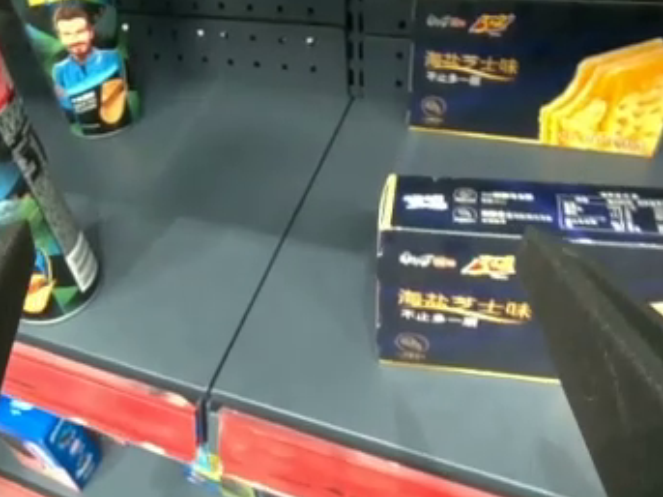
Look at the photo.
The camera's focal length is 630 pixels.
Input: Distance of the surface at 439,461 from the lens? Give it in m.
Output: 0.316
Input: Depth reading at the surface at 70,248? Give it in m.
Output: 0.357
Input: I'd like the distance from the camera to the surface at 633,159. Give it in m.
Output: 0.452
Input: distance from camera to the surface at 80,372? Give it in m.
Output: 0.361
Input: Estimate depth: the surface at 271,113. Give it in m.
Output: 0.509
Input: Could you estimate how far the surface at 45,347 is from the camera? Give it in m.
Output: 0.372
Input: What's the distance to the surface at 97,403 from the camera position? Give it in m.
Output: 0.366
